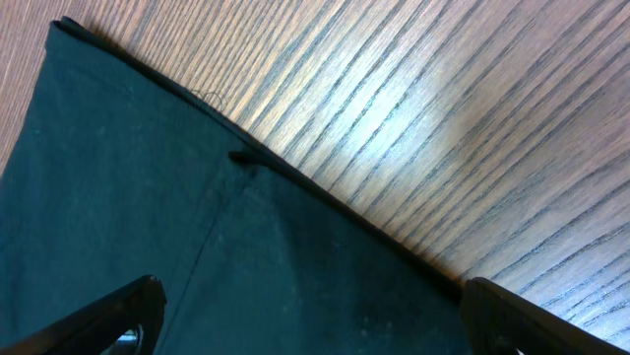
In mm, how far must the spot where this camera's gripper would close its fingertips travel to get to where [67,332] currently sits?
58

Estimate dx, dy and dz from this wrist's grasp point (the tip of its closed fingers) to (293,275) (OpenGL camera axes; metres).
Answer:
(-0.009, -0.017, -0.072)

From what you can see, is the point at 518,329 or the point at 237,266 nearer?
the point at 518,329

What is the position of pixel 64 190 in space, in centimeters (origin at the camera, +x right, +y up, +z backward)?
(-17.3, -1.0, -22.1)

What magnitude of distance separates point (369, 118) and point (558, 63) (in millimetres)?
73

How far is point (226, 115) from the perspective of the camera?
0.169 metres

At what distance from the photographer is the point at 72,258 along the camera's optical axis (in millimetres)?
232

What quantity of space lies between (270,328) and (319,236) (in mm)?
64

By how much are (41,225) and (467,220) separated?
11.37 inches

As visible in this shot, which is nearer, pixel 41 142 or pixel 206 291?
pixel 206 291

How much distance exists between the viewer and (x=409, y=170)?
0.465 feet

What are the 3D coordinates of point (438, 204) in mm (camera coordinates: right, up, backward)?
(55, -12, -140)

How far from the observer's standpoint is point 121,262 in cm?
21.4

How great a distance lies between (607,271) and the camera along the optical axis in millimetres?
122

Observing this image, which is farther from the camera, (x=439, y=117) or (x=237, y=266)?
(x=237, y=266)

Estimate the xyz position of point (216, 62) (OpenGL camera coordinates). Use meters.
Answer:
(-0.050, 0.059, -0.167)

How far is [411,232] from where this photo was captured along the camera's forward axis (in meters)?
0.145

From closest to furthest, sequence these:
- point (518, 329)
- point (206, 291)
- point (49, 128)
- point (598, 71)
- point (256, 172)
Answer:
point (518, 329), point (598, 71), point (256, 172), point (206, 291), point (49, 128)

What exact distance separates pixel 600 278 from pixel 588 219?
0.94 inches

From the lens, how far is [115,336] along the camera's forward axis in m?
0.073

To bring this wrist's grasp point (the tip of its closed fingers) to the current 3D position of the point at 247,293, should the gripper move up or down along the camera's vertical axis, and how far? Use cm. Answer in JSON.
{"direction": "down", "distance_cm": 3.1}

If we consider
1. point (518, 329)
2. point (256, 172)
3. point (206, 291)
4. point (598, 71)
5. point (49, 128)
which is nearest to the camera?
point (518, 329)

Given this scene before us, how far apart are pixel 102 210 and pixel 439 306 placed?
212 millimetres

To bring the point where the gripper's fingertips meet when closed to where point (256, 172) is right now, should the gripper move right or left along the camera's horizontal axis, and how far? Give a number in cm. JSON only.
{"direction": "left", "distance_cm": 2.9}

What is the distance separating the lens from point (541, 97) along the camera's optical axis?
0.121 m

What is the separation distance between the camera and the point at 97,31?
191 mm
